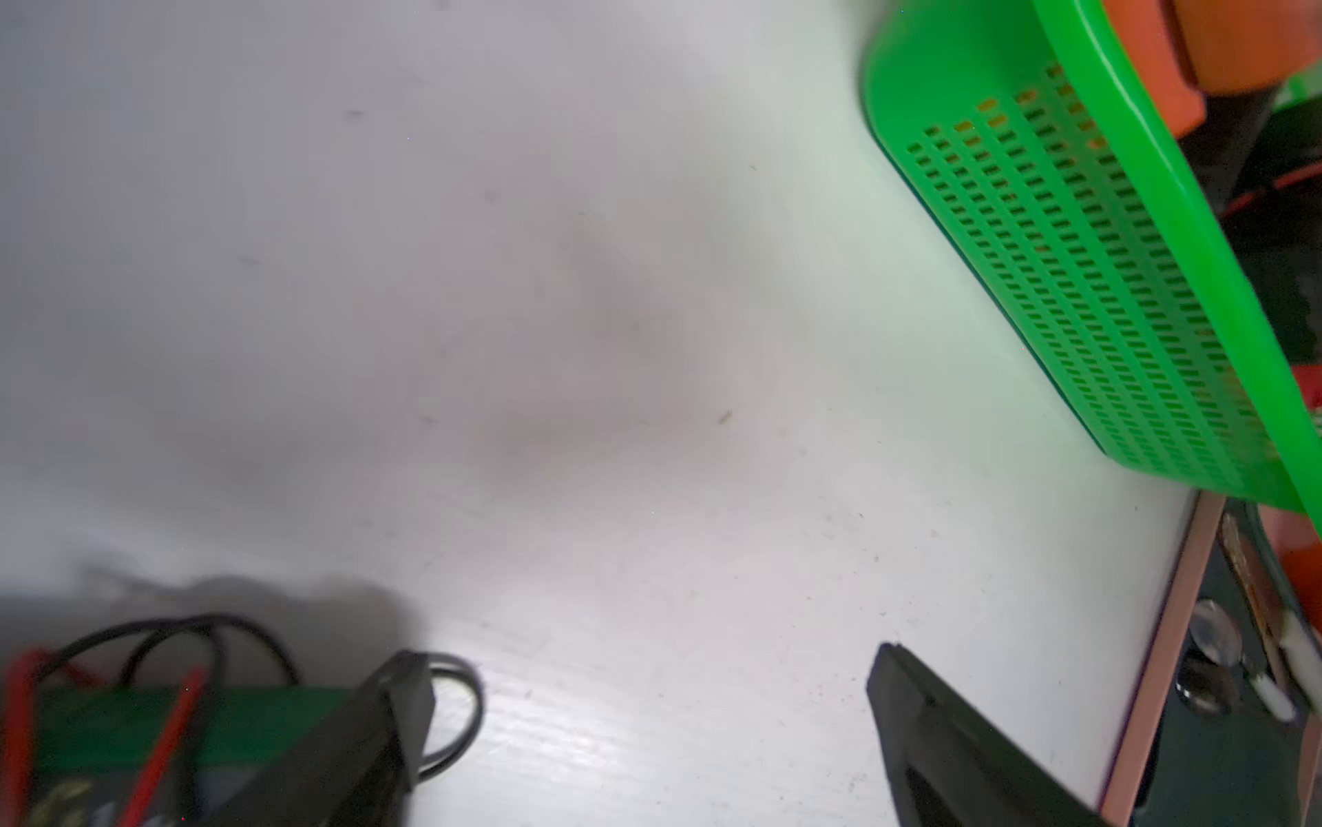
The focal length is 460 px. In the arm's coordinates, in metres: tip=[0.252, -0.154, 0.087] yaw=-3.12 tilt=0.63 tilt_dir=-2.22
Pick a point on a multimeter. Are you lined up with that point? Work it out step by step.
Multimeter: at (107, 745)
Spot straight below the gripper: (563, 556)
Gap right in the picture: about -0.105 m
Gap up in the picture: about -0.020 m
Picture right, in the arm's axes = (cos(yaw), sin(yaw)) = (cos(-3.12), sin(-3.12)) = (-1.000, -0.022)
Picture up, in the arm's axes = (-sin(yaw), cos(yaw)) = (0.022, -1.000)
Move = gap right * picture right + gap up * picture up = -0.105 * (-1.000, -0.022) + (-0.020) * (0.022, -1.000) = (0.105, 0.022) m
Target = tip + move = (0.252, -0.154) + (0.105, 0.022) = (0.357, -0.132) m
Distance to move = sqrt(0.105^2 + 0.022^2) = 0.107 m
Lined up (within 0.02 m)? 0.107 >= 0.02, so no
